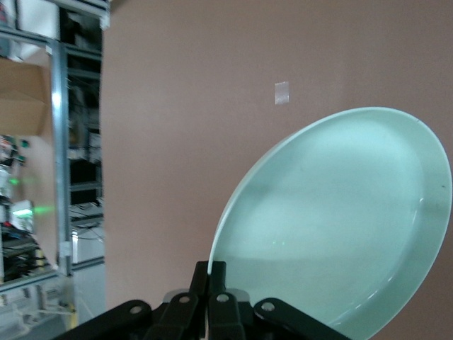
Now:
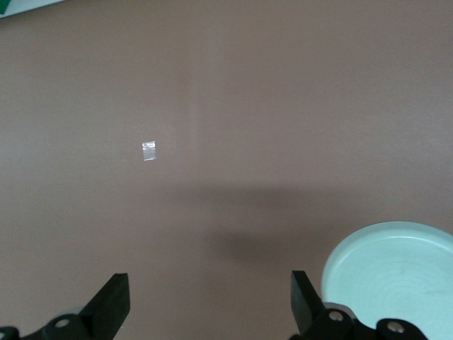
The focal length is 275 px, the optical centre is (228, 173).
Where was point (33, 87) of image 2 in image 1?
[170, 34]
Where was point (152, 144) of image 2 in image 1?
[286, 85]
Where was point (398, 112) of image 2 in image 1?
out of view
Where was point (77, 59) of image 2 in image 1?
out of view
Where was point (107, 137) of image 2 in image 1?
[236, 79]
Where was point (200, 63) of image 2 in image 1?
out of view
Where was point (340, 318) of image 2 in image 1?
on the gripper
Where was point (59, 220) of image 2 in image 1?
[186, 165]
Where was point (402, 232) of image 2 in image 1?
out of view
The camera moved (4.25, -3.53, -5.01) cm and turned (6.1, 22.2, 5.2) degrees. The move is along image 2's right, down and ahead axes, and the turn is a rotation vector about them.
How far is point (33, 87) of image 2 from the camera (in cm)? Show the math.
In image 1: (170, 34)
Lens distortion: small
With the camera's turn undone = (170, 34) rotated by (-6.1, -22.2, -5.2) degrees = (35, 59)
Shift in y = 59 - 87 = -28 px
Pixels from centre = 59 - 173 = -114 px
Depth = (focal length · move down - pixels from centre · move ahead) / shift = (275 · (-3.53) - (-114) · (-5.01)) / (-28) = (-970.75 - 571.14) / (-28) = -1541.89 / (-28) = 55.1 cm
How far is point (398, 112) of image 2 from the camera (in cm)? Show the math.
In image 1: out of view, so can't triangulate
Depth ≈ 31.6 cm
